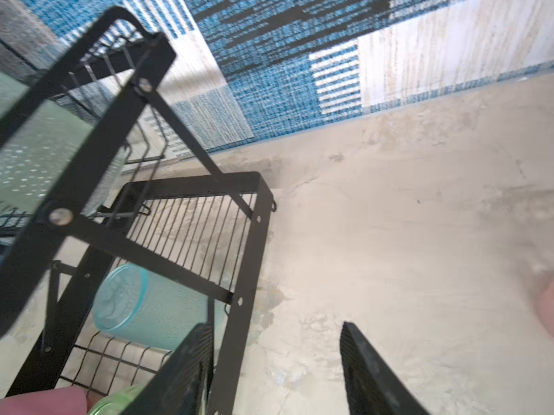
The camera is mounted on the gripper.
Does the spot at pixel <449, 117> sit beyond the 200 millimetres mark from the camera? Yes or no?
yes
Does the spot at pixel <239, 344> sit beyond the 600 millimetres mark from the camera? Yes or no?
no
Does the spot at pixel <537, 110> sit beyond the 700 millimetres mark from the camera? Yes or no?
no
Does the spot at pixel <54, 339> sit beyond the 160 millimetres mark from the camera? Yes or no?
yes
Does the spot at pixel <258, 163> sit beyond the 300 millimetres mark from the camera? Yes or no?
yes
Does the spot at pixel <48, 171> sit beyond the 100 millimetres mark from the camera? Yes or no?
yes
